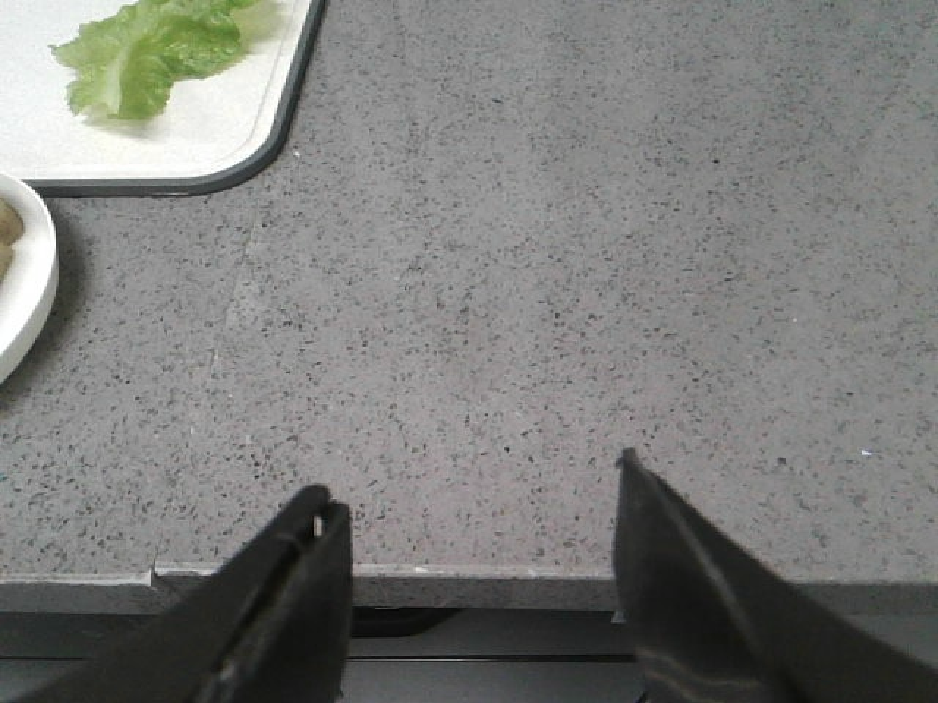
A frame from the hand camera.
quick check: the plate at [27, 286] left or right of the tool tip
Use a full sentence.

For alignment with the plate at [27, 286], the direction of travel is left.

how far till the fingertips are even with the plate at [27, 286]
Measure in cm. Round it. Use a full sentence.

The fingertips would draw level with the plate at [27, 286] after a forward move of 22 cm.

